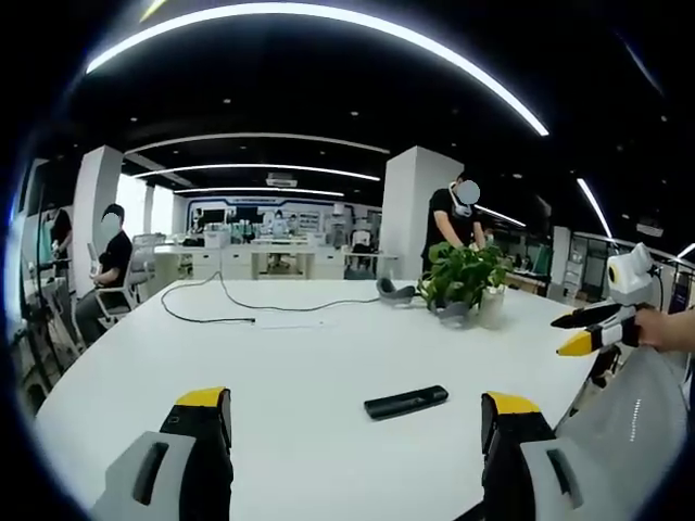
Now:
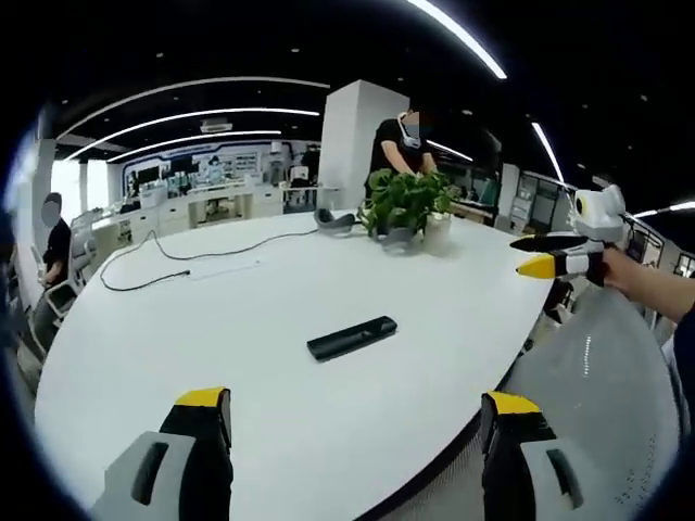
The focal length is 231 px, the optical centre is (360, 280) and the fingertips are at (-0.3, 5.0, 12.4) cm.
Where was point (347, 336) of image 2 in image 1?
[402, 400]
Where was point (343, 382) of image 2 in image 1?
[394, 440]
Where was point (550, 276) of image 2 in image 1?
[587, 352]
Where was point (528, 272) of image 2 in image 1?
[567, 353]
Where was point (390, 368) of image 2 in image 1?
[438, 432]
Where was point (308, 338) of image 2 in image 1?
[366, 398]
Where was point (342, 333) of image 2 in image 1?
[397, 397]
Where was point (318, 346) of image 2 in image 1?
[374, 407]
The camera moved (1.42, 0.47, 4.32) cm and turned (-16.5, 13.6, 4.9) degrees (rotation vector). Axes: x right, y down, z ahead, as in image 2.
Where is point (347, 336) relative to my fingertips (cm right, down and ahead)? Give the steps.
Match in image 1: (402, 400)
Lens distortion: too large to triangulate
Depth by eye ~ 34.6 cm
Right of the camera = (x - centre x) * depth / focal length = (347 - 360) * 34.6 / 231 = -1.9 cm
Down from the camera = (y - centre y) * depth / focal length = (336 - 280) * 34.6 / 231 = 8.4 cm
Offset = (right, down, depth) - fingertips = (-1.9, 8.4, 34.6) - (-0.3, 5.0, 12.4) = (-1.6, 3.4, 22.2) cm
If I closed now, would that point be between the fingertips? no
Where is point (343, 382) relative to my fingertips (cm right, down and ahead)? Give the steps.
Match in image 1: (394, 440)
Lens distortion: too large to triangulate
Depth by eye ~ 27.8 cm
Right of the camera ~ -2.2 cm
Down from the camera ~ 13.2 cm
Offset = (right, down, depth) - fingertips = (-2.2, 13.2, 27.8) - (-0.3, 5.0, 12.4) = (-1.9, 8.2, 15.4) cm
If I closed now, would that point be between the fingertips? no
